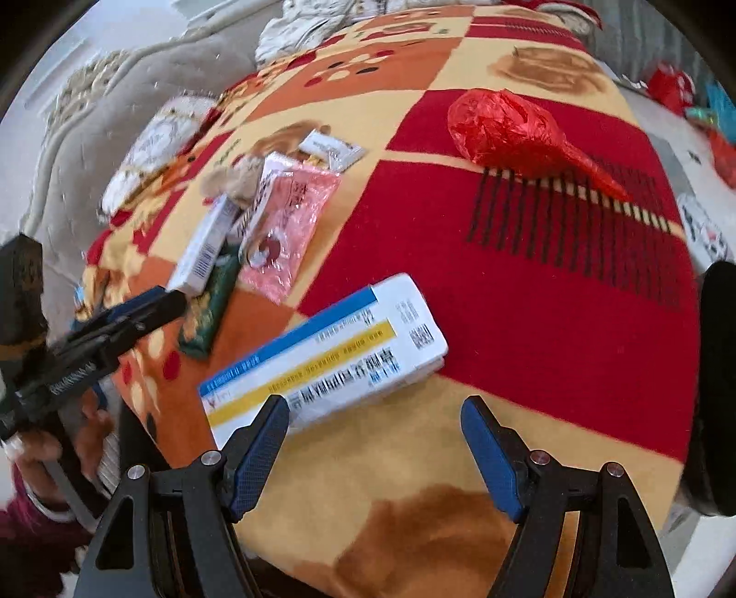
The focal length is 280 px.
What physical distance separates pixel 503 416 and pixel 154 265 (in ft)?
1.333

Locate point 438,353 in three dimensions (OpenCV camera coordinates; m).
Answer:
(0.028, 0.011, 0.114)

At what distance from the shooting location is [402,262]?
0.153 meters

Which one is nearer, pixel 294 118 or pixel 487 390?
pixel 487 390

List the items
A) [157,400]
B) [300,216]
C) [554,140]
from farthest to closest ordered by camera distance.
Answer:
1. [157,400]
2. [300,216]
3. [554,140]

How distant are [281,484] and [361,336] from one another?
0.095 meters

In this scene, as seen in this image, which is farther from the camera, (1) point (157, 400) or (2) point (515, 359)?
(1) point (157, 400)

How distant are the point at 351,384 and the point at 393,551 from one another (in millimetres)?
87

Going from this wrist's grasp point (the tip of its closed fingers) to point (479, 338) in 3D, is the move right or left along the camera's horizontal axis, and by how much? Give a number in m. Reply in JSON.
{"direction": "right", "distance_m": 0.050}

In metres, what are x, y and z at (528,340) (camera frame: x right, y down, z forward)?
(0.073, 0.006, 0.118)

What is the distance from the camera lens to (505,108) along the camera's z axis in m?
0.109

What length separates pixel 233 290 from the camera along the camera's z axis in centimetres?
19.8

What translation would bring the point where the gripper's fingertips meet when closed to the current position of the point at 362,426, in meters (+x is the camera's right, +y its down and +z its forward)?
(-0.005, 0.011, 0.003)

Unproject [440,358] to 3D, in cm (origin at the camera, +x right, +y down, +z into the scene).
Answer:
(3.0, 1.3, 11.6)

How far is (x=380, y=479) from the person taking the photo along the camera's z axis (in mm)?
120

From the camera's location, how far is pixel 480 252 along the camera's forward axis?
13.9 centimetres

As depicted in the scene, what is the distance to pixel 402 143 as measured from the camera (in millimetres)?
189

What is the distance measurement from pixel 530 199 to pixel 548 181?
0.024m

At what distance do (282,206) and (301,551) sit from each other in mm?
217

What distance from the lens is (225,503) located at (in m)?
0.057

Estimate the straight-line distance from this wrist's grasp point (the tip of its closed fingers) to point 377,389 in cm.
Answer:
1.7

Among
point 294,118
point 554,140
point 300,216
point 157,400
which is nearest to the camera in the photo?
point 554,140

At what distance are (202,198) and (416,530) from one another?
0.405 m

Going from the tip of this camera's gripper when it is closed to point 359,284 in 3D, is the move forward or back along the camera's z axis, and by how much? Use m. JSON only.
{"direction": "forward", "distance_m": 0.027}

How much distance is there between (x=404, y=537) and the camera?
106mm

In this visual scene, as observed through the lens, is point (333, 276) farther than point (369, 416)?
Yes

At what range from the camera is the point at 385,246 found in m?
0.160
